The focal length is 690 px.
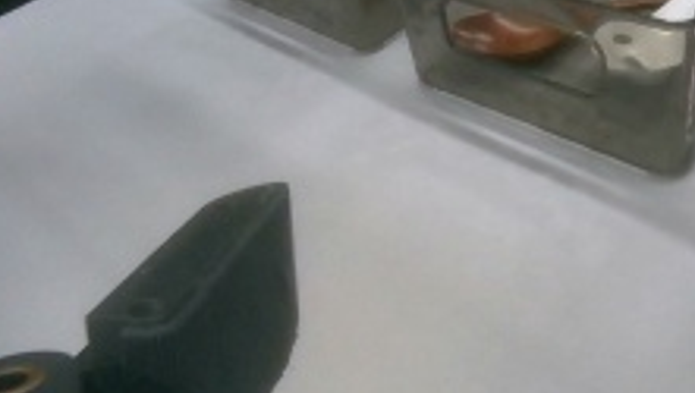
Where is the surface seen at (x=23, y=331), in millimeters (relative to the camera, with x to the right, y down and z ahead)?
(-131, 56, 312)

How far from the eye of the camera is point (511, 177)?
29.3cm

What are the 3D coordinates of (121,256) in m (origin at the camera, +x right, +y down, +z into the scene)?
(-0.098, 0.026, 0.327)

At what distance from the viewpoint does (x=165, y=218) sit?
13.28 inches

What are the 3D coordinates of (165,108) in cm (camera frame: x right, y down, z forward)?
(-9.9, -4.9, 40.3)

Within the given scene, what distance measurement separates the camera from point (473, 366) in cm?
23.6

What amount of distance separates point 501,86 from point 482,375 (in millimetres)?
136

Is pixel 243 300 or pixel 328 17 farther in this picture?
pixel 328 17

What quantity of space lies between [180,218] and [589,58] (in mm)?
212

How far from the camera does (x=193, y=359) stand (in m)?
0.07

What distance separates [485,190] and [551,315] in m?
0.07

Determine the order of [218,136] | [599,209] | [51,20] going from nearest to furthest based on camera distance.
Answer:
[599,209] < [218,136] < [51,20]

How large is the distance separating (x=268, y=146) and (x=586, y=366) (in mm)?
195

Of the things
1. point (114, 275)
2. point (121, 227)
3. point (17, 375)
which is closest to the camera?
point (17, 375)

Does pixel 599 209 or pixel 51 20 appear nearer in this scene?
pixel 599 209

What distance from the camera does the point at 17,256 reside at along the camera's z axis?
347 mm

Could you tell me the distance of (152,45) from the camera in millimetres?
457

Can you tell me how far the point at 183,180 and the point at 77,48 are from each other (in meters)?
0.18

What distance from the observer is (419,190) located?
0.997ft

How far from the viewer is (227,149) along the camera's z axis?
362 mm

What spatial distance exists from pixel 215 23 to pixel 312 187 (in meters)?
0.18

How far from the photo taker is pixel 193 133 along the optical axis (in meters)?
0.38
